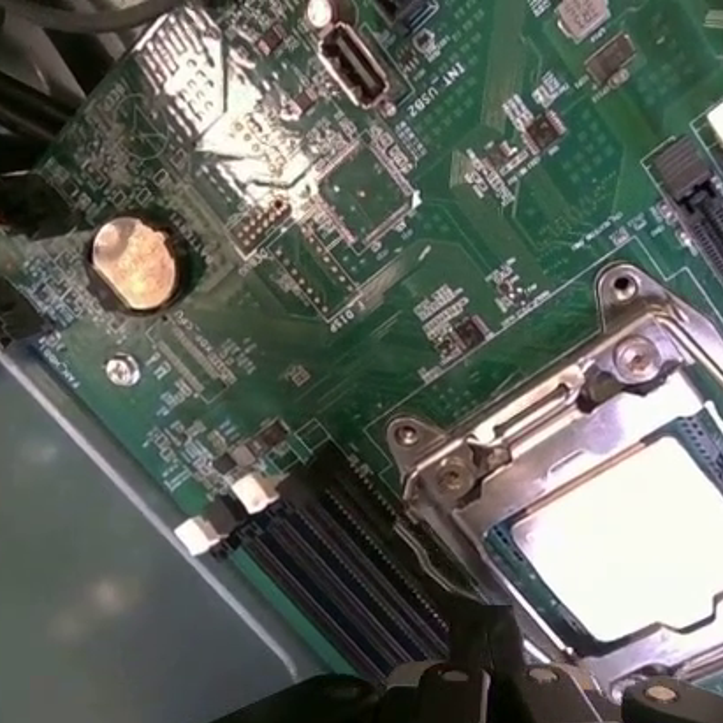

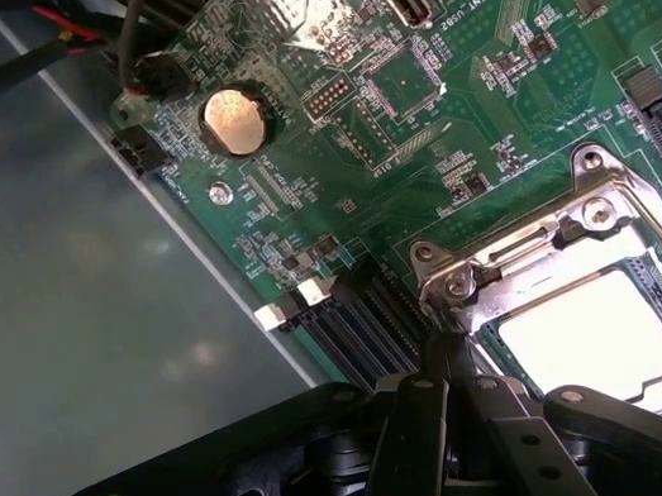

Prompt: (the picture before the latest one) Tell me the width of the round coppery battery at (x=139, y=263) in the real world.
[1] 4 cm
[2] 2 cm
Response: 2

